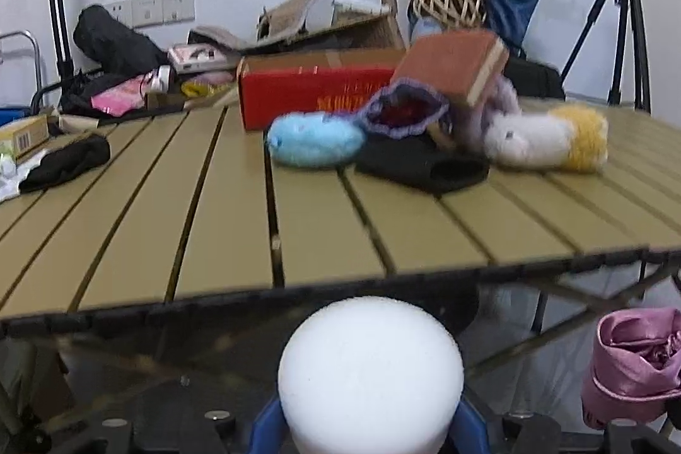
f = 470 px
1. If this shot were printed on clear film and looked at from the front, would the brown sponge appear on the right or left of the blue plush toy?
right
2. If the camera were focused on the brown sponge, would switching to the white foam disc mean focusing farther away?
no
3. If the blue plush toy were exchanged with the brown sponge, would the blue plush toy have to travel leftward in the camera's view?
no
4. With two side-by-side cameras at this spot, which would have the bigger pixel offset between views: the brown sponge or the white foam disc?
the white foam disc
